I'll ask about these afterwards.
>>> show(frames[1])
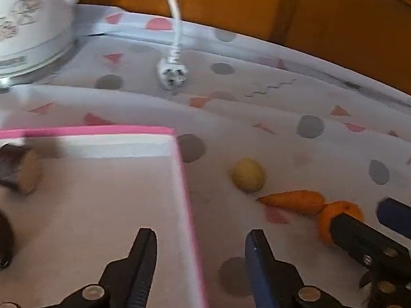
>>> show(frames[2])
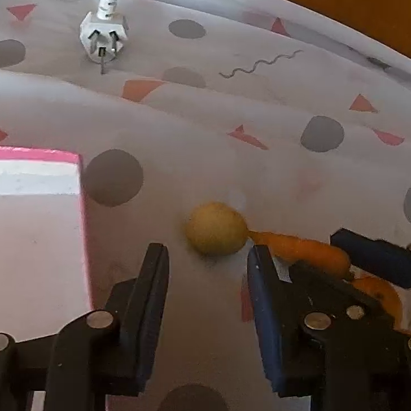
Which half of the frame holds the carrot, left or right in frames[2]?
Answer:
Right.
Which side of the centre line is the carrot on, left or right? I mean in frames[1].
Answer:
Right.
